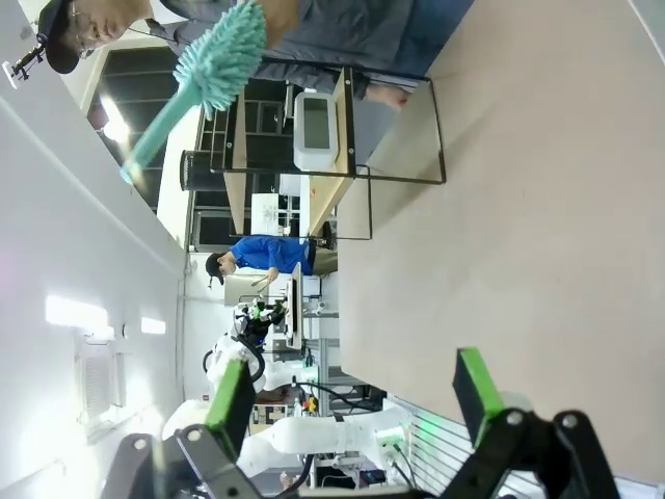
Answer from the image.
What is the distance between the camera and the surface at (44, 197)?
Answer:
approx. 77.1 inches
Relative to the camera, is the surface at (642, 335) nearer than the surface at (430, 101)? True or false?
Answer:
true
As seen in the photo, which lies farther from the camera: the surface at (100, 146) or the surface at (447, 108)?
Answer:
the surface at (100, 146)
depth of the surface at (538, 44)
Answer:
approx. 12.8 inches
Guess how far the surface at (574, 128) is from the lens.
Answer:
approx. 11.7 inches
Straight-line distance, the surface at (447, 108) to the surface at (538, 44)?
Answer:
approx. 9.2 inches
